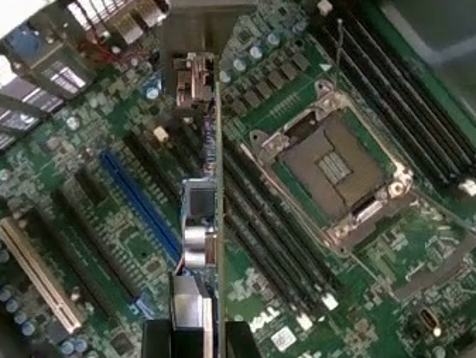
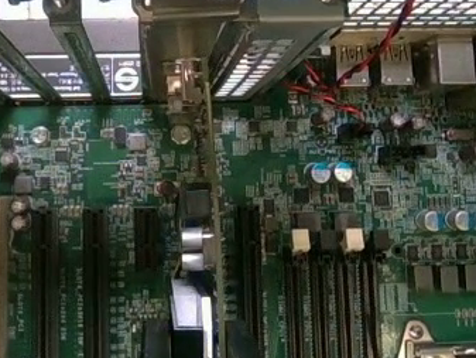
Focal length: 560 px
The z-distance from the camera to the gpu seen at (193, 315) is 14.0 cm.
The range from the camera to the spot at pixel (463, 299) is 24.7 cm.
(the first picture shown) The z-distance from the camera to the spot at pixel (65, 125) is 36.7 cm.
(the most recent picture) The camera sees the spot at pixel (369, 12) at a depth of 18.6 cm.
